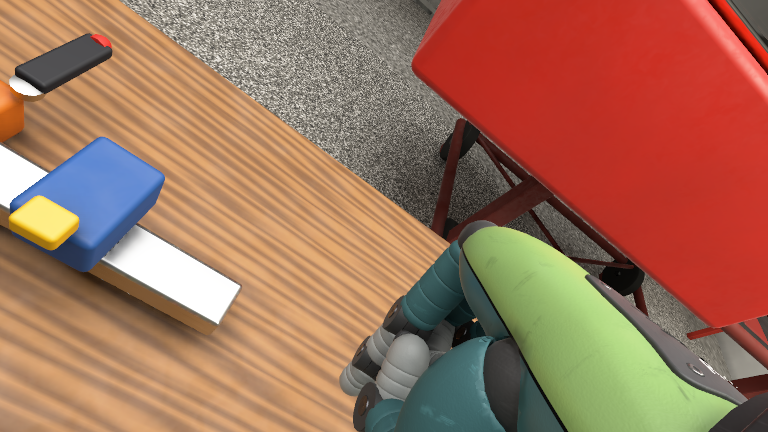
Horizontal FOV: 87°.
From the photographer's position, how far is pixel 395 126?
214.0 cm

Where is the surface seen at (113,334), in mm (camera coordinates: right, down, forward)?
(-247, 108, 369)

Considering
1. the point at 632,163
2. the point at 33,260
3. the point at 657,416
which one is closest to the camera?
the point at 657,416

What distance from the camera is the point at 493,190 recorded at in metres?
2.418

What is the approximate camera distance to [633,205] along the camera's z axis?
1.047m

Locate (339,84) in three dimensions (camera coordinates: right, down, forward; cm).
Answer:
(-22.3, -66.0, 203.1)

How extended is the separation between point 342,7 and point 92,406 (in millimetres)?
2538

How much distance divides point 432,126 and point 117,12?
1947 mm

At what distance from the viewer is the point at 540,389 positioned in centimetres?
8.0

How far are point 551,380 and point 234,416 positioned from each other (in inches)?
15.60

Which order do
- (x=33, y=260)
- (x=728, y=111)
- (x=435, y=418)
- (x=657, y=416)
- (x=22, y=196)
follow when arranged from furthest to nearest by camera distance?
(x=728, y=111), (x=33, y=260), (x=22, y=196), (x=435, y=418), (x=657, y=416)

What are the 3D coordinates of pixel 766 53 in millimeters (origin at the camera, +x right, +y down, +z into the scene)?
(749, -318, 792)

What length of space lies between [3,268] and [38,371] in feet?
0.312

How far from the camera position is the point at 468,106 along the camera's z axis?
0.974m

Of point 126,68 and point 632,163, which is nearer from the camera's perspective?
point 126,68

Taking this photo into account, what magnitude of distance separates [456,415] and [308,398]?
39.7cm

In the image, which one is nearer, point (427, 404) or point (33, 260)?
point (427, 404)

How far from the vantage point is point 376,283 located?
0.580 m

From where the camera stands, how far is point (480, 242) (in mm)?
127

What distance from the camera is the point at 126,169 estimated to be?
0.329 meters

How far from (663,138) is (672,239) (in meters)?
0.330

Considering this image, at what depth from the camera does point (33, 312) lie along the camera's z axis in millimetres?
344

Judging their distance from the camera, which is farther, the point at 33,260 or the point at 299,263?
the point at 299,263
